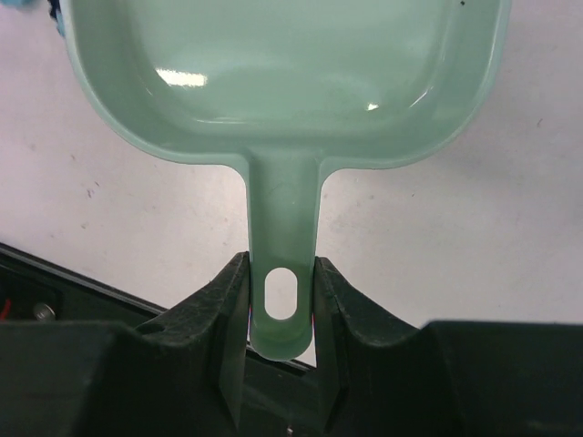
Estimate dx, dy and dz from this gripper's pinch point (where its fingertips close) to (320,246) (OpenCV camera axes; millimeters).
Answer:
(34, 11, 217)

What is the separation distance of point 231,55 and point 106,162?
12.34 inches

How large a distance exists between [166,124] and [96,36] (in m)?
0.03

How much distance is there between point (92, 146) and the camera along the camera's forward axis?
15.24 inches

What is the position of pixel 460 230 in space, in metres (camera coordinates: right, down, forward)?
(0.160, 0.013, 0.335)

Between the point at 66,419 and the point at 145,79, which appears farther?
the point at 145,79

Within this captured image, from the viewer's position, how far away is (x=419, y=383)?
0.121 ft

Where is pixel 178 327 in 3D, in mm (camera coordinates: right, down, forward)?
(-23, 23, 74)

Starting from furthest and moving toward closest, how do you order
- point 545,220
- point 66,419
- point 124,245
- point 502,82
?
point 124,245
point 545,220
point 502,82
point 66,419

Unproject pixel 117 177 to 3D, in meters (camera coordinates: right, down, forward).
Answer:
(-0.189, -0.044, 0.391)

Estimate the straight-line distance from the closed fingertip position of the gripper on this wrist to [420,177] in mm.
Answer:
225

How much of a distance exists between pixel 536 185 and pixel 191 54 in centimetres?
31.2

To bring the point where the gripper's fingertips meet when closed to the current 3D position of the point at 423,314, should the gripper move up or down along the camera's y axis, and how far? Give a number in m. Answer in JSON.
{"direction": "down", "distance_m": 0.081}

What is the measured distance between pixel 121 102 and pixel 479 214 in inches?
12.30

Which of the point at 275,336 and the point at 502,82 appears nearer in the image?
the point at 275,336

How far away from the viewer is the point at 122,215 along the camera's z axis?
0.40 m

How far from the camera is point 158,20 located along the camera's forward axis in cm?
12.7

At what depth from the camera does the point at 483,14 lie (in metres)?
0.12

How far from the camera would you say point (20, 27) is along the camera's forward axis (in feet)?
1.20

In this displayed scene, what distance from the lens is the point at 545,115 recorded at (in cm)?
29.6

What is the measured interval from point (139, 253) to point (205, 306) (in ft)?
1.18

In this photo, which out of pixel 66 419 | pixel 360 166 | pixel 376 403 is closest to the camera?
pixel 66 419

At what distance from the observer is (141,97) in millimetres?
130

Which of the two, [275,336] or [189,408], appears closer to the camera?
[189,408]

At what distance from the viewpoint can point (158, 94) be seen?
134mm

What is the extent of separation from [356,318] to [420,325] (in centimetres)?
32.3

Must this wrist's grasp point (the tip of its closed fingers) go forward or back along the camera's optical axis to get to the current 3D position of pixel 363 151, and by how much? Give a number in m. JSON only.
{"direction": "back", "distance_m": 0.023}
